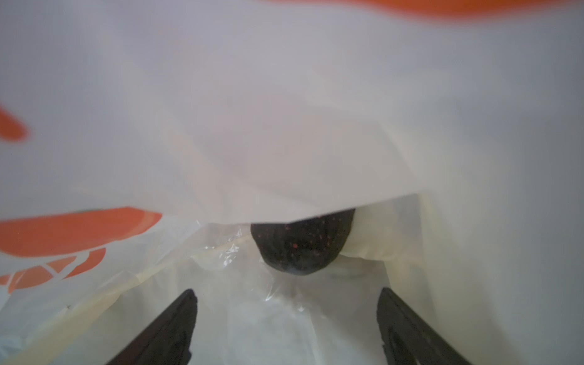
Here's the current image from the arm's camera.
The spot at pixel (139, 323) has a depth from the camera of 179 mm.
Of the spot at pixel (395, 319) and the spot at pixel (501, 219), the more distant from the viewpoint is the spot at pixel (501, 219).
The spot at pixel (136, 303) lies at roughly 186 mm from the camera.
The estimated depth of the spot at pixel (468, 329) from the camera is 112 mm.
The range from the camera to the spot at pixel (360, 251) is 137 mm.
The distance from the spot at pixel (139, 323) to the spot at pixel (468, 329) is 238 mm.
The distance between the lens and the spot at pixel (351, 356) is 125 mm.
